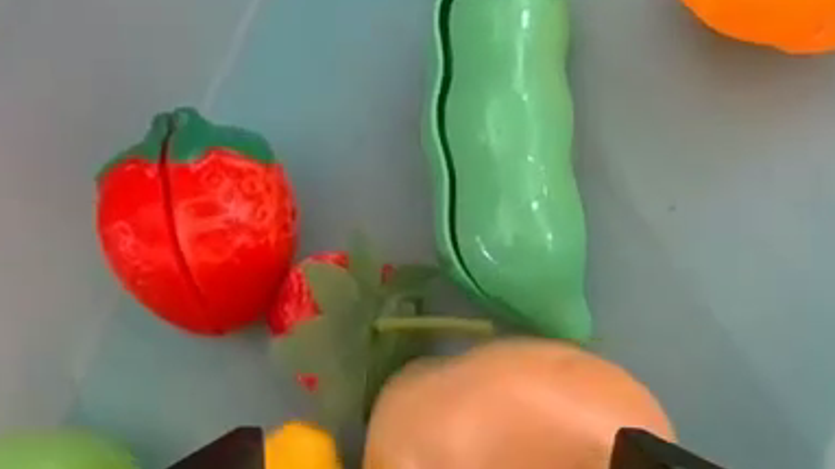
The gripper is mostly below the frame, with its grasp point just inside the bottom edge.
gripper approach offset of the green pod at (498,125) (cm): 4.8
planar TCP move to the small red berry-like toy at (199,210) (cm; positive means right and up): (-4.6, 3.1)
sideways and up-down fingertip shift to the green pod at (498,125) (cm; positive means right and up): (1.4, 4.7)
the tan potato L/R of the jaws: right
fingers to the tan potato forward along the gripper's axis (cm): 1.4
